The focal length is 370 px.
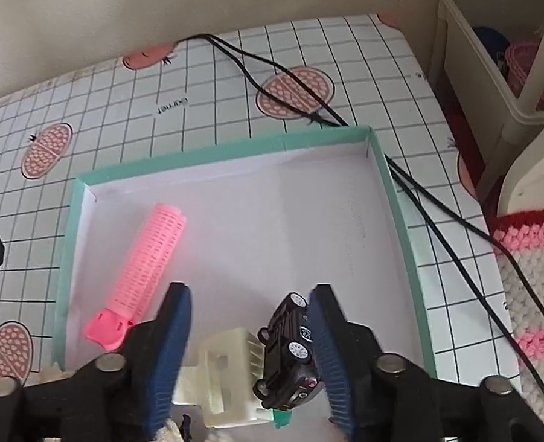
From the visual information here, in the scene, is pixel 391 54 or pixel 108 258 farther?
pixel 391 54

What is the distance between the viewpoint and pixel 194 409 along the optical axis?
207 millimetres

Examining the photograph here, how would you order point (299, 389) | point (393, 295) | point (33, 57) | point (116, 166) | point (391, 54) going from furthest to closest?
point (33, 57), point (391, 54), point (116, 166), point (393, 295), point (299, 389)

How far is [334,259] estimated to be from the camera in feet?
0.792

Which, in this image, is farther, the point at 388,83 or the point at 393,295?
the point at 388,83

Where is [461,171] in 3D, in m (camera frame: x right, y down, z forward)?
(0.148, -0.037, 0.260)

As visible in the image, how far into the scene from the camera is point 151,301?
0.787 ft

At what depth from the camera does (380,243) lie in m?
0.241

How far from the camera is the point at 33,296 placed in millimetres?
257

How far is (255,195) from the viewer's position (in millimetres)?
269

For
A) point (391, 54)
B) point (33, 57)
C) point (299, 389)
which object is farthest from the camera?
point (33, 57)

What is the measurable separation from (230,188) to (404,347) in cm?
16.6

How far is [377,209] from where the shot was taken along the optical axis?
251mm

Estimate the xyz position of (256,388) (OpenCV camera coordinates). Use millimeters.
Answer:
(-7, 84, 172)

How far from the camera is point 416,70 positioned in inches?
12.28

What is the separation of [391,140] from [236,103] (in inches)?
5.49

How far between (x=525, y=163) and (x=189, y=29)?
401 mm

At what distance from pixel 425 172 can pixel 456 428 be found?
228 mm

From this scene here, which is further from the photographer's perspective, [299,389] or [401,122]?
[401,122]

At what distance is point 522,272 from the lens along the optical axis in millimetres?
215

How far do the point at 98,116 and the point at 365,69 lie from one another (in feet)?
0.882

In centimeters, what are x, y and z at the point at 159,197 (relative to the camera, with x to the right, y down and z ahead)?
(-8.7, -1.8, 27.9)

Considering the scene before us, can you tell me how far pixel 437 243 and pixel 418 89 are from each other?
148 mm
